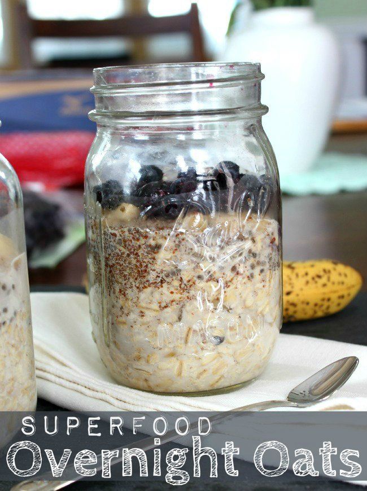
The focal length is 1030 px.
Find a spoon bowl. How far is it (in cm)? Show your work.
Pixel: (323, 382)
Edge pixels: (289, 402), (358, 359)
Apparent size = sqrt((358 - 289)^2 + (402 - 359)^2) = 81 px
True size: about 3.3 cm
Depth = focal length * true size / apparent size = 1030 * 3.3 / 81 = 42.0 cm
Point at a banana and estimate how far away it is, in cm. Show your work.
Pixel: (317, 288)
Edge pixels: (283, 297), (361, 277)
Apparent size = sqrt((361 - 283)^2 + (297 - 277)^2) = 81 px
True size: about 4.0 cm
Depth = focal length * true size / apparent size = 1030 * 4.0 / 81 = 50.9 cm
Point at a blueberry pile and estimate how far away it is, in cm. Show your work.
Pixel: (179, 189)
Edge pixels: (95, 197), (266, 180)
Apparent size = sqrt((266 - 95)^2 + (197 - 180)^2) = 172 px
True size: about 7.0 cm
Depth = focal length * true size / apparent size = 1030 * 7.0 / 172 = 41.9 cm
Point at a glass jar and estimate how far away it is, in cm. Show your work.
Pixel: (182, 226)
Edge pixels: (177, 65), (188, 390)
Apparent size = sqrt((188 - 177)^2 + (390 - 65)^2) = 325 px
True size: about 13.3 cm
Depth = focal length * true size / apparent size = 1030 * 13.3 / 325 = 42.2 cm
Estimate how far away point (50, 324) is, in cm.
49.5
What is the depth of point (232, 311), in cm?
41.9
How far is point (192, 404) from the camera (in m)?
0.40
